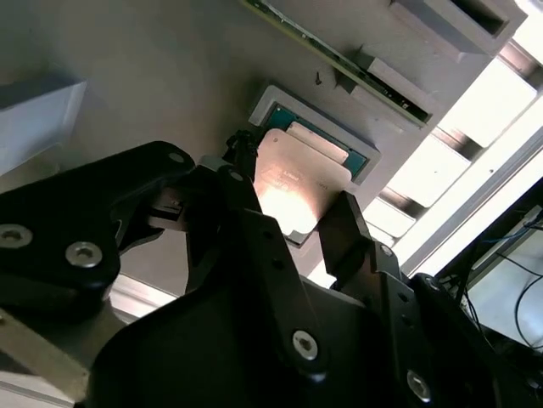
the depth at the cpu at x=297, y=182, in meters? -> 0.15
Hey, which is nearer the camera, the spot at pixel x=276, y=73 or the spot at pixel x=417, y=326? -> spot at pixel x=417, y=326
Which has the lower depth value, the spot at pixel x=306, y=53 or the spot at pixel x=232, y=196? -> spot at pixel x=232, y=196
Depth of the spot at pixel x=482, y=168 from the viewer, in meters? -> 0.17
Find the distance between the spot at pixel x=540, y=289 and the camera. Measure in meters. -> 1.14
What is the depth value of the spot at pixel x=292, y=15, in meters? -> 0.13
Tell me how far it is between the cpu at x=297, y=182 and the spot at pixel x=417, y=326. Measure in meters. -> 0.08
